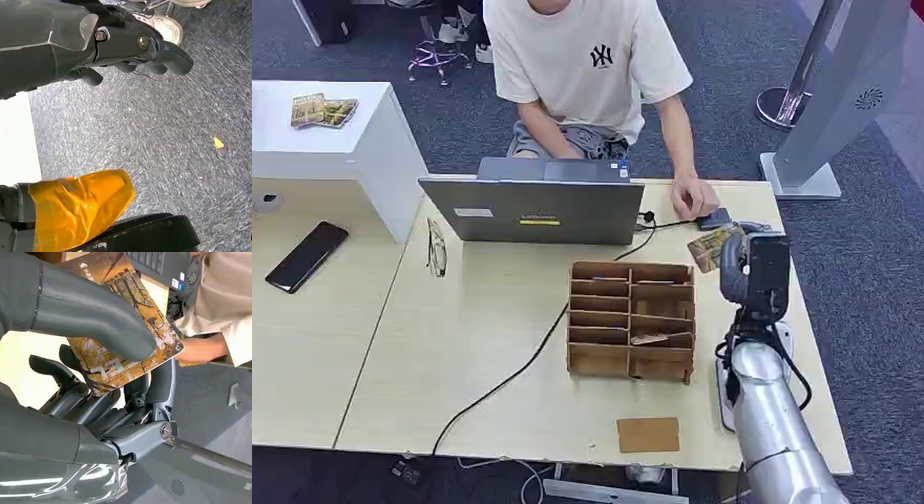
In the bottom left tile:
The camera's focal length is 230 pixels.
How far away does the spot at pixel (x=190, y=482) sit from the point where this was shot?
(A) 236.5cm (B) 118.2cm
(B)
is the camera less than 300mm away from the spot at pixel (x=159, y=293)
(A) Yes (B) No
(B)
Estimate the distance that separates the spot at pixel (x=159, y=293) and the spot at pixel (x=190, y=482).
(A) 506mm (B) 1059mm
(B)
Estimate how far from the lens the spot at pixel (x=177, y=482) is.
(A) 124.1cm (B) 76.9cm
(A)
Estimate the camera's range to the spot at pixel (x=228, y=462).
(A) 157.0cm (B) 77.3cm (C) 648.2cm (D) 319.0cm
(A)
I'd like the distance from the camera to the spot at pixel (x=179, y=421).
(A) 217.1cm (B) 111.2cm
(A)
